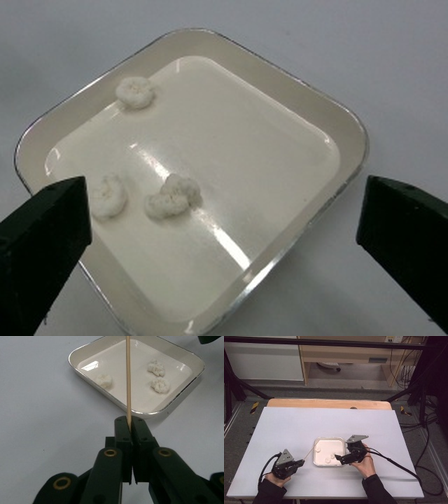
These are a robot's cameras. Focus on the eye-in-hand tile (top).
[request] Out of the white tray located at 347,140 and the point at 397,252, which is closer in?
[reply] Of the white tray located at 347,140 and the point at 397,252, the camera is closer to the point at 397,252.
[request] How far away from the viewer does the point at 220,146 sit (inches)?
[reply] From the viewpoint of this photo, the point at 220,146 is 6.9 in away.
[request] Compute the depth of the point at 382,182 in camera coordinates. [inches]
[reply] The point at 382,182 appears at a camera distance of 3.5 in.
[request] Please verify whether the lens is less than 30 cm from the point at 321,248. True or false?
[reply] True.
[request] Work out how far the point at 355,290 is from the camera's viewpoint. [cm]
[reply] The point at 355,290 has a depth from the camera of 13.8 cm.
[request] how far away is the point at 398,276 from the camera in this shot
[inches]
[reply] The depth of the point at 398,276 is 3.4 in.
